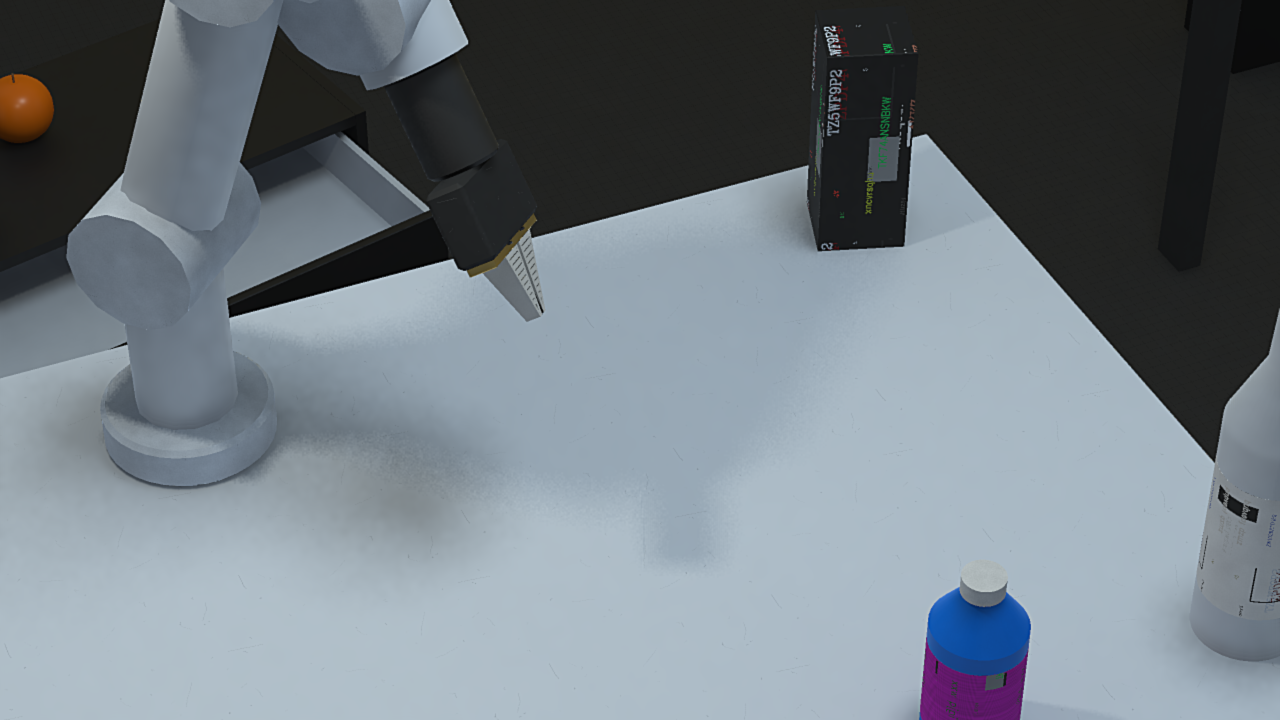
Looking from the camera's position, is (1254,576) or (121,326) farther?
(121,326)

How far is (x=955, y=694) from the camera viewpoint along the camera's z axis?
1905mm

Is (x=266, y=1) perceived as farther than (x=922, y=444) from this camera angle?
No

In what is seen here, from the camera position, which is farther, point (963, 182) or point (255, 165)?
point (255, 165)

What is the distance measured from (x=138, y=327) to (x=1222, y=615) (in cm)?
78.7

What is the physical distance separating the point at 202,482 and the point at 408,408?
17.0 centimetres

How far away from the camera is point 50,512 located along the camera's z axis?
2.131 metres

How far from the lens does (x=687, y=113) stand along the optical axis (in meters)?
3.961

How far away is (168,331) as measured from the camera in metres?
2.088

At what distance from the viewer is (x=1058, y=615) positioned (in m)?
2.050

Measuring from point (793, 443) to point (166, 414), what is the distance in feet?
1.521

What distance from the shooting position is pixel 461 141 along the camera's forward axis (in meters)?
1.937

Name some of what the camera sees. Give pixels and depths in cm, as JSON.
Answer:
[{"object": "box", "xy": [861, 127], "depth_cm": 229.0}]

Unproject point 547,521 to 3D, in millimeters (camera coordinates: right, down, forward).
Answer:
(-67, 117, 2123)

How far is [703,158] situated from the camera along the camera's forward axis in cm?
388.2

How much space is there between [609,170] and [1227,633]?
1.957 metres

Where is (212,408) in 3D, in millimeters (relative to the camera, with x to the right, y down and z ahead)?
(-313, 36, 2145)

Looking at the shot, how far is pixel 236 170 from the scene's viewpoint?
2020 millimetres
